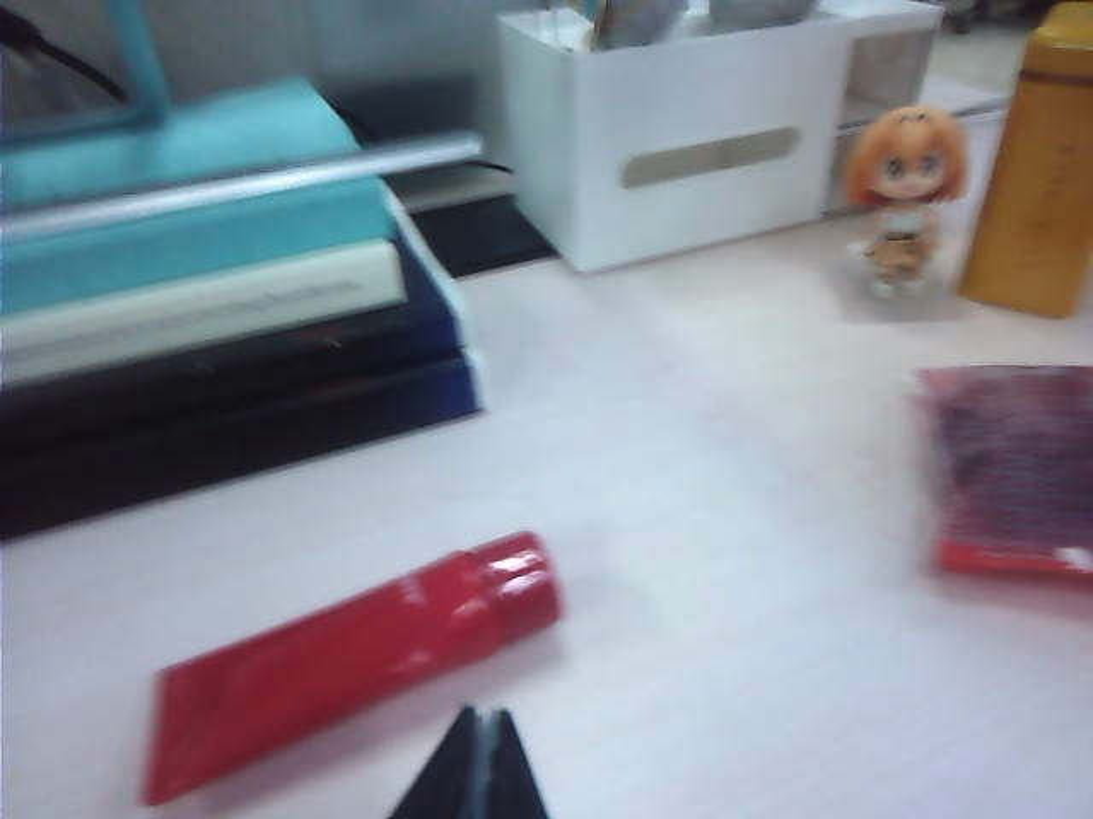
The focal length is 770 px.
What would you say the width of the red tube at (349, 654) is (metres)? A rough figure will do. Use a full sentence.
The red tube at (349, 654) has a width of 0.03 metres.
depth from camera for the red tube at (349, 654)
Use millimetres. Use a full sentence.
The red tube at (349, 654) sits 225 millimetres from the camera.
